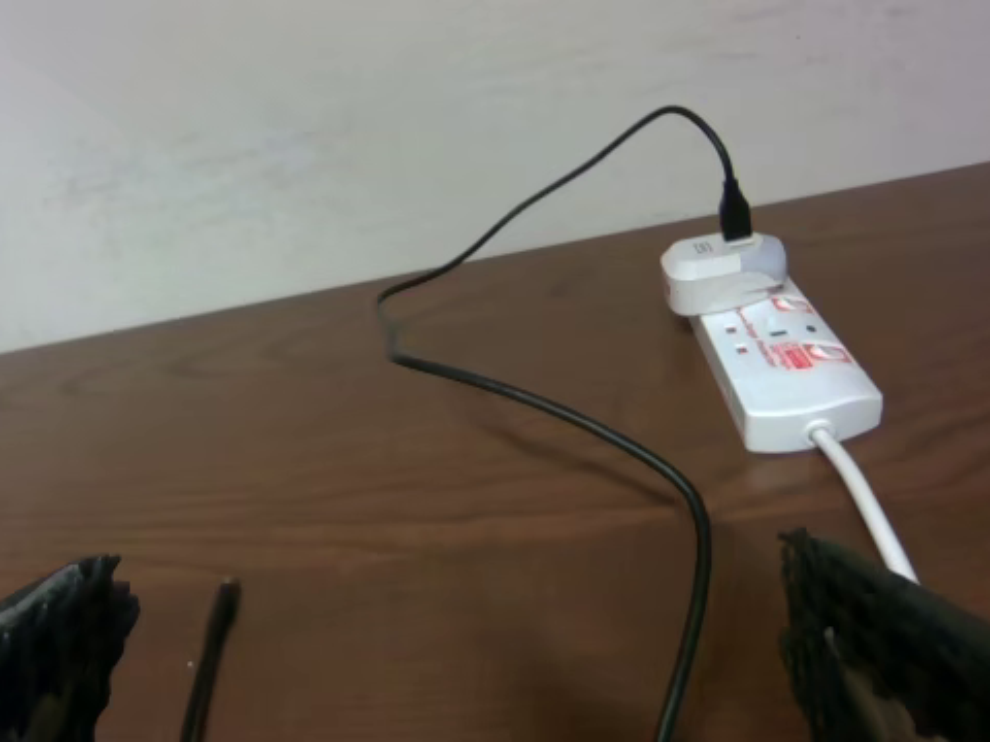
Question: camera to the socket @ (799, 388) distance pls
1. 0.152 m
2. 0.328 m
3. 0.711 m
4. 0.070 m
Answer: 2.

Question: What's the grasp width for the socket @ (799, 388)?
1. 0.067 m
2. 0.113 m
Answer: 1.

